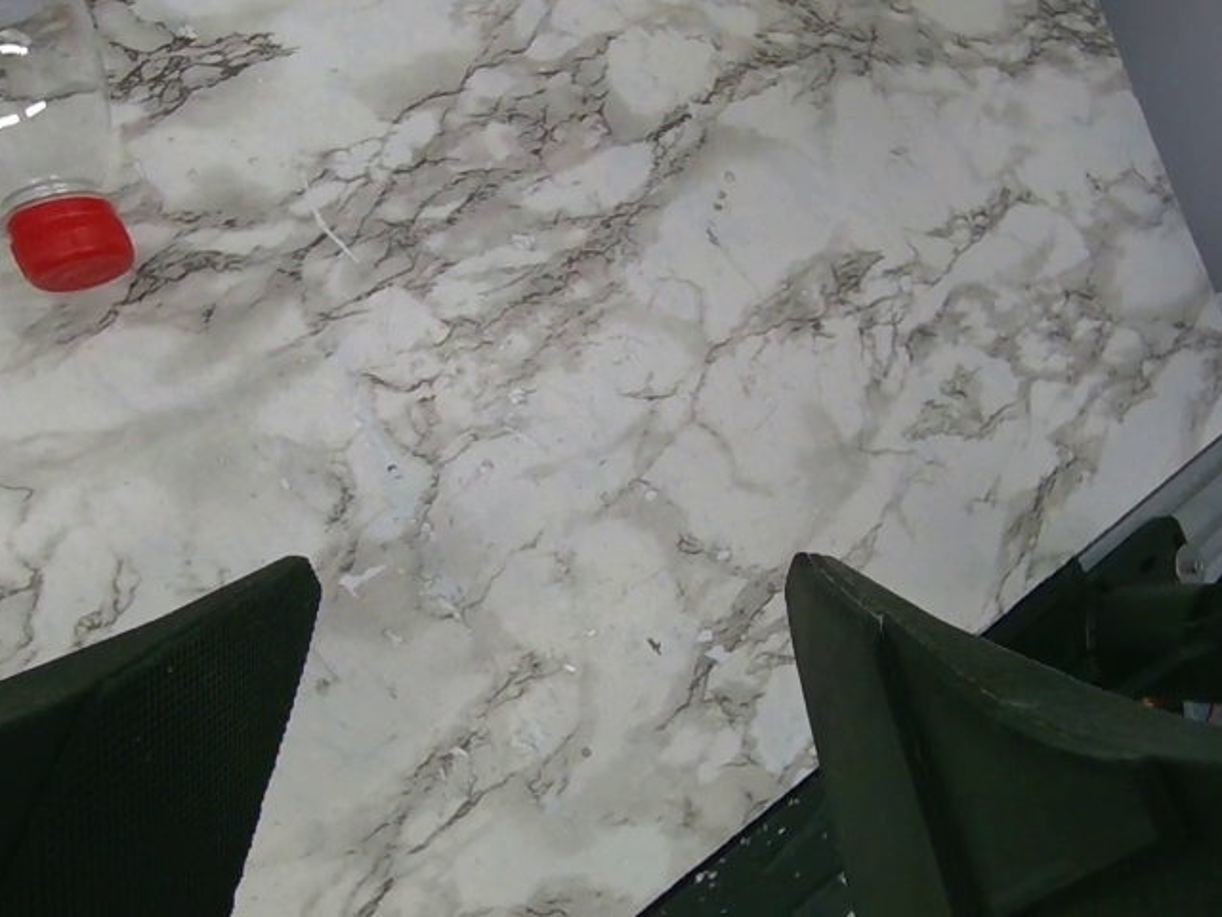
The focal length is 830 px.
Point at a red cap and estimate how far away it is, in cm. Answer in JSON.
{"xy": [67, 234], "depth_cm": 24.3}
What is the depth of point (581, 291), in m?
0.367
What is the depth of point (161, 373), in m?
0.291
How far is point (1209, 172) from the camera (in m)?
0.592
